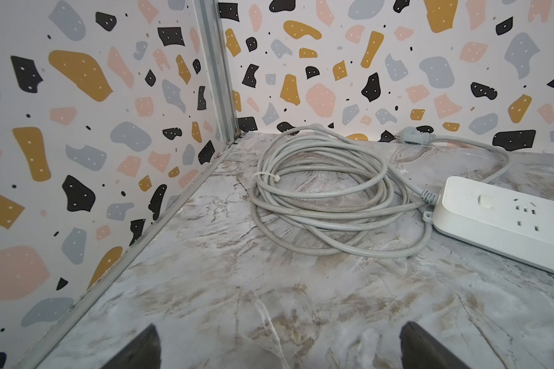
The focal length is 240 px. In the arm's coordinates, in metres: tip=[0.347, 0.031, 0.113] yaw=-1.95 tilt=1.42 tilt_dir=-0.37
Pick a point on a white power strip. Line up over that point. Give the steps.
White power strip: at (536, 230)
Where the gripper would land: below the picture
Gap right in the picture ~ 0.240 m
Gap up in the picture ~ 0.125 m
Picture right, in the arm's axes = (cos(yaw), sin(yaw)) = (cos(-1.95), sin(-1.95)) = (-0.370, -0.929)
Picture up, in the arm's axes = (-sin(yaw), cos(yaw)) = (0.929, -0.370)
Move = gap right * picture right + gap up * picture up = 0.240 * (-0.370, -0.929) + 0.125 * (0.929, -0.370) = (0.027, -0.269) m
Goal = tip + move = (0.347, 0.031) + (0.027, -0.269) = (0.374, -0.238) m
Distance to move = sqrt(0.027**2 + (-0.269)**2) = 0.270 m
Lined up already (within 0.02 m)? 0.270 >= 0.02, so no
